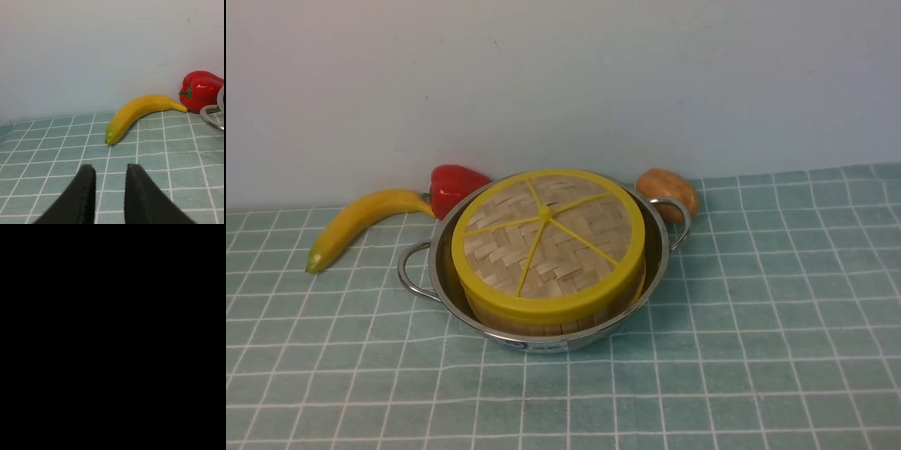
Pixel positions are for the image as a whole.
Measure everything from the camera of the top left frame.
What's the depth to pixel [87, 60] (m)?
Close to 0.547 m.
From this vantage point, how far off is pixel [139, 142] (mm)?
485 mm, roughly.
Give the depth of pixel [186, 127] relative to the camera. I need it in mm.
Roughly 507 mm.
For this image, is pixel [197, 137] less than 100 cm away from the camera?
yes
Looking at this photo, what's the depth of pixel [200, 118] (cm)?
That's 52.4 cm.
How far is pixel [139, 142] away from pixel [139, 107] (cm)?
Looks like 8.9 cm.
